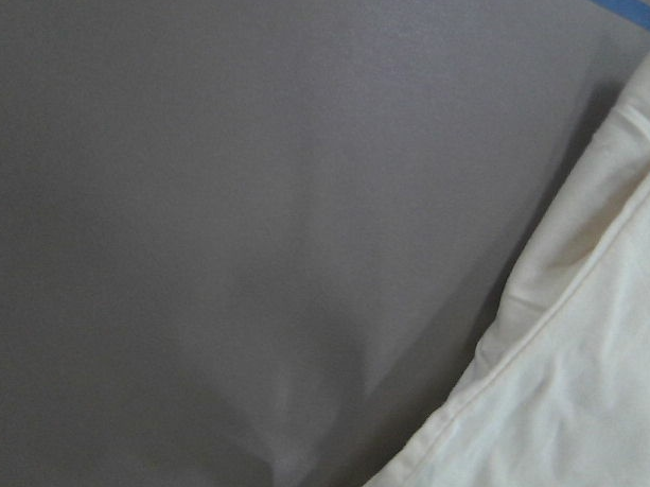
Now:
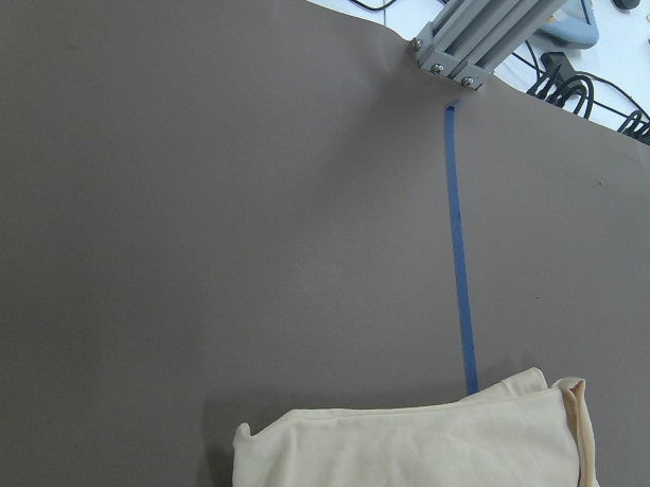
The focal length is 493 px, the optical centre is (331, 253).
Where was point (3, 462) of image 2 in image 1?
out of view
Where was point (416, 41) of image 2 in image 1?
out of view
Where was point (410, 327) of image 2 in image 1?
out of view
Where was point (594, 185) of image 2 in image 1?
out of view
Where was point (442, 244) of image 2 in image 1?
out of view
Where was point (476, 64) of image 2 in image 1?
out of view
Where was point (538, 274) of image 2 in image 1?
out of view
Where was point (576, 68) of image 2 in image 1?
out of view
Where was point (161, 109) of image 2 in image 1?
out of view
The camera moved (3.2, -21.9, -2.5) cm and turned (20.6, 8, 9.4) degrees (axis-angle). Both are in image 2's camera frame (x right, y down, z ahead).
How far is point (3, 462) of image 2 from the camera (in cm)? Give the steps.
Same point in image 1: out of view, so can't triangulate
Depth by eye ≈ 20.7 cm
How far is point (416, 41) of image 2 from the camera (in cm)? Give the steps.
Same point in image 1: out of view, so can't triangulate
Depth by eye ≈ 42.1 cm
